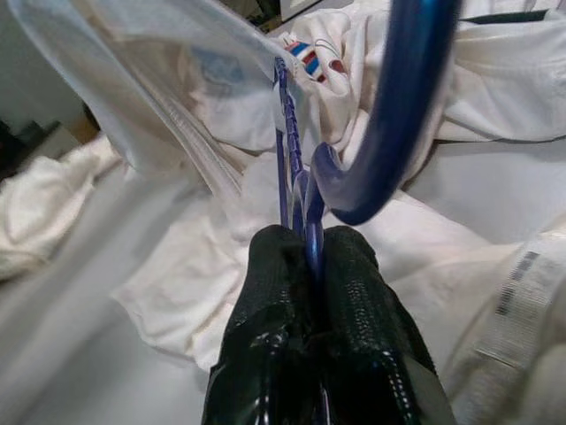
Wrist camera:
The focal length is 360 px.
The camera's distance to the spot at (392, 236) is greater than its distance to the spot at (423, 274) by 1 in.
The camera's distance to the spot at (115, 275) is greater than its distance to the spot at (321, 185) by 11 in.
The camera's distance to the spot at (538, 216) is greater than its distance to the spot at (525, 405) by 2 in.
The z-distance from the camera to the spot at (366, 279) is 3 in.
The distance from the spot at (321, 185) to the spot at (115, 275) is 13 in.
